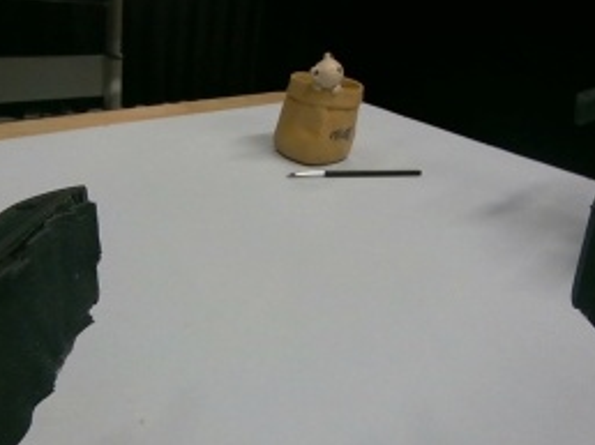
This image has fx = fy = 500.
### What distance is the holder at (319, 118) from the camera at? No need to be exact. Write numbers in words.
Four hundred seventy-six millimetres.

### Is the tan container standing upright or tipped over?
The tan container is standing upright.

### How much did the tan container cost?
The photo can't tell that.

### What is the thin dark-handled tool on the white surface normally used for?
It looks like a fine brush, which is normally used for painting or applying small details.

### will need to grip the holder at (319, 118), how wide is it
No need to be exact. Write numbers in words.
Seventy-three millimetres.

